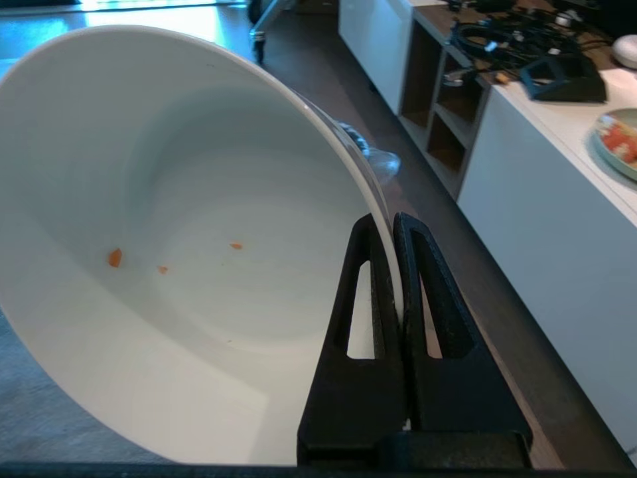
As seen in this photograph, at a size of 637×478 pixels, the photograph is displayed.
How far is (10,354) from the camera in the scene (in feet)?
2.89

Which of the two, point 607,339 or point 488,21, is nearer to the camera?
point 607,339

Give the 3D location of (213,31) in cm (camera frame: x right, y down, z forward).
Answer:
(-46.1, -91.6, 194.4)

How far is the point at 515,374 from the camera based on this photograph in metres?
0.81

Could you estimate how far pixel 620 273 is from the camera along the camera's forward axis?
1.837ft

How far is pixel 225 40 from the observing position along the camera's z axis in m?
1.89

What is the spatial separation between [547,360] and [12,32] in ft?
7.66

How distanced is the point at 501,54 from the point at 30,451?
3.600 ft

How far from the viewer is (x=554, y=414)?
75.7 cm

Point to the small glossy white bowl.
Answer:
(148, 252)

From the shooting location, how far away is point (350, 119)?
56.80 inches

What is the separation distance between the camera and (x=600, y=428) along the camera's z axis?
2.413 ft

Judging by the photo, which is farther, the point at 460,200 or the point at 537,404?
the point at 460,200

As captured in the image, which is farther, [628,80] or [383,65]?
[383,65]

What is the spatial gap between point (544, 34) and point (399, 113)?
444 mm

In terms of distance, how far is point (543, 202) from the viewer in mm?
690

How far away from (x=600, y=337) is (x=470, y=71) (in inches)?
20.41

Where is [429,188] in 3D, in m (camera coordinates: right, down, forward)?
(0.314, -0.140, 1.188)
